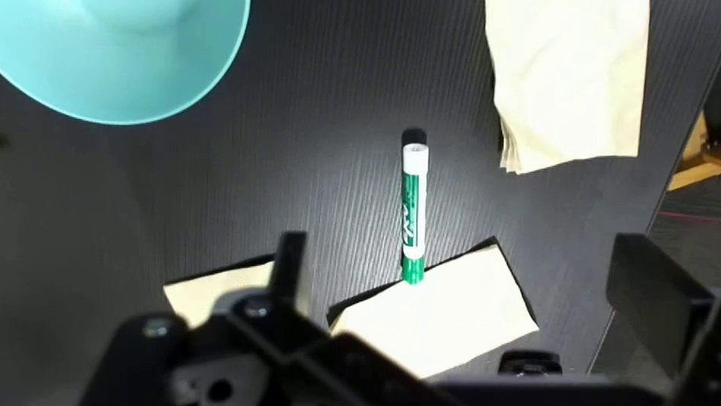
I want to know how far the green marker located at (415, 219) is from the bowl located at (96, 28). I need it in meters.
0.265m
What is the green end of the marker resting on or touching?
a beige napkin
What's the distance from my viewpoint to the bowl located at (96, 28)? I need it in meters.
0.373m
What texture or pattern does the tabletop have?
The tabletop has a fine, streaky wood-grain pattern.
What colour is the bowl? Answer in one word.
turquoise
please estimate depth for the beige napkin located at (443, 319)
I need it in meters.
0.490m
